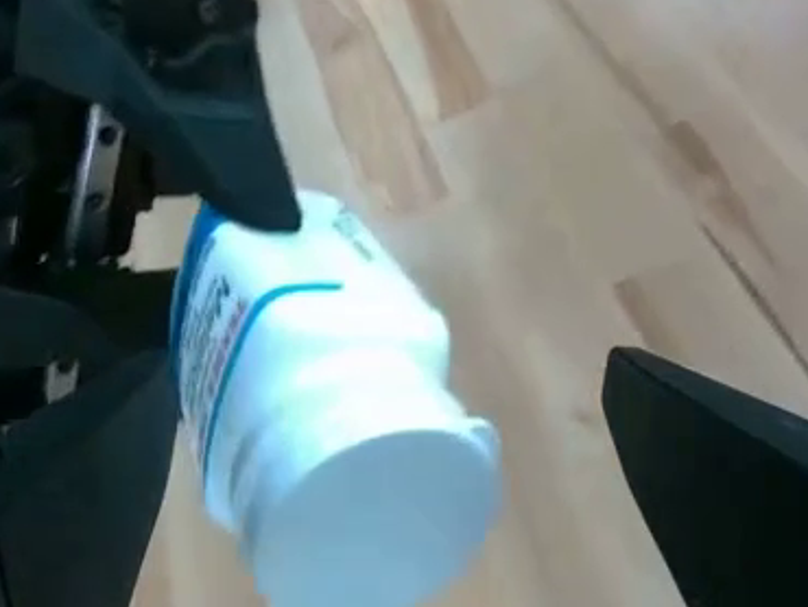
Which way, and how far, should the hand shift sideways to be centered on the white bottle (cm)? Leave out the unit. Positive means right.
-0.9

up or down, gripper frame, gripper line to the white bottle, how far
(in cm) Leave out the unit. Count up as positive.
-0.6

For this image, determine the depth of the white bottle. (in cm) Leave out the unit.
10.4

